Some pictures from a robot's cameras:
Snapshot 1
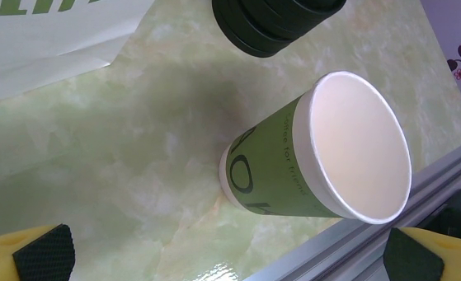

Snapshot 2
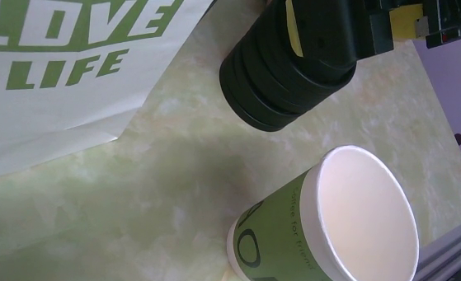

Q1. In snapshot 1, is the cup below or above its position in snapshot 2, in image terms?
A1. above

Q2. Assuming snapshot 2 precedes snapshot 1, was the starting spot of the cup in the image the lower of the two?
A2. yes

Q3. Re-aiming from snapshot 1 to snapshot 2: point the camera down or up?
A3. up

